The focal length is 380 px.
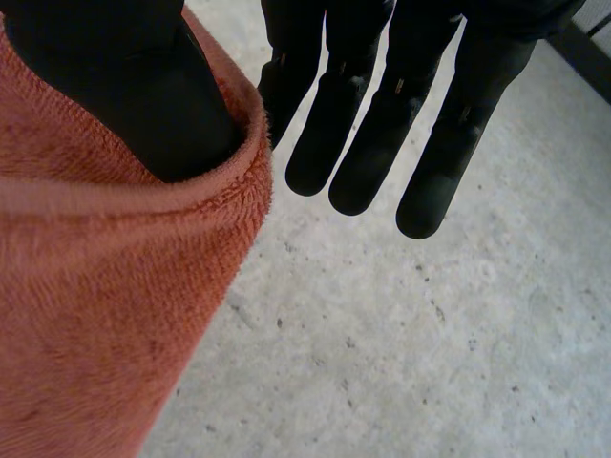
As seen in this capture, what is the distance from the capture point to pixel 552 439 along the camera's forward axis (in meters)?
0.568

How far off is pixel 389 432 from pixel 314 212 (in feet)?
1.004

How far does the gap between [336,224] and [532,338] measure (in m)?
0.383

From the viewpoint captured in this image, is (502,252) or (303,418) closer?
(303,418)

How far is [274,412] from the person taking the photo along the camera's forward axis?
43.9 centimetres

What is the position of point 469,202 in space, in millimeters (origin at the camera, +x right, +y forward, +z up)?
(289, 648, 40)

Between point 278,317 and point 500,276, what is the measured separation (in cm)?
39.4

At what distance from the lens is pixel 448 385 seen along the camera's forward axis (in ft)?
1.744

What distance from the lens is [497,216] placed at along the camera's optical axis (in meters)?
0.663

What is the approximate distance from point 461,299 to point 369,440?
0.831ft

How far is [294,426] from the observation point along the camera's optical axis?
44.1 cm

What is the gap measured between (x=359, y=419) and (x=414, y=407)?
0.281ft

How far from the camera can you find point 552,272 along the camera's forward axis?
670 millimetres

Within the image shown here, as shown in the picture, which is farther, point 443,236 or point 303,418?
point 443,236

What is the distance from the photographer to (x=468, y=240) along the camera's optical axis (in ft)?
2.045

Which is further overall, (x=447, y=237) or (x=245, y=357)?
(x=447, y=237)

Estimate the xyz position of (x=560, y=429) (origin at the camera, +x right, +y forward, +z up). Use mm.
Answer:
(401, 578, -317)

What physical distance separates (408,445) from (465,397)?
11.6 cm

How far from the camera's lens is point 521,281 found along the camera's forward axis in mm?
639

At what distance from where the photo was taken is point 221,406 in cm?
42.1

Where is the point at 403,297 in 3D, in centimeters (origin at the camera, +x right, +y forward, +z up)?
(14.7, 54.8, -10.4)
